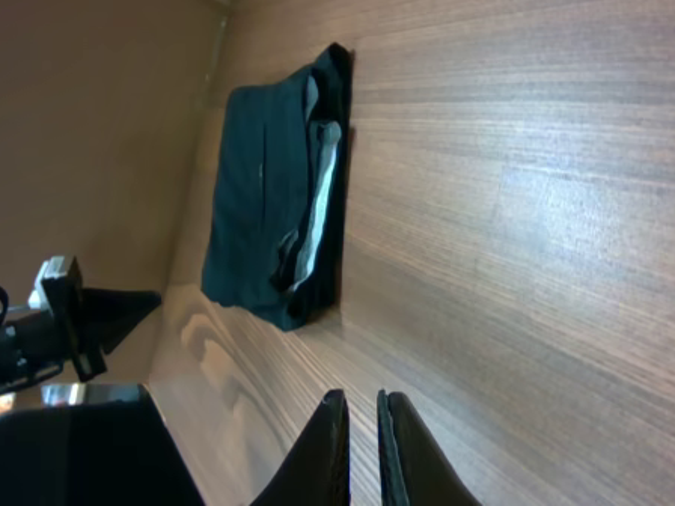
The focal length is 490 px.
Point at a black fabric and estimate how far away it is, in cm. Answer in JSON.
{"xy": [276, 130], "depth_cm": 54.6}
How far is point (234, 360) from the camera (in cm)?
62.2
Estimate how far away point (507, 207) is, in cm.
33.9
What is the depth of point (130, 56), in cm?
76.1
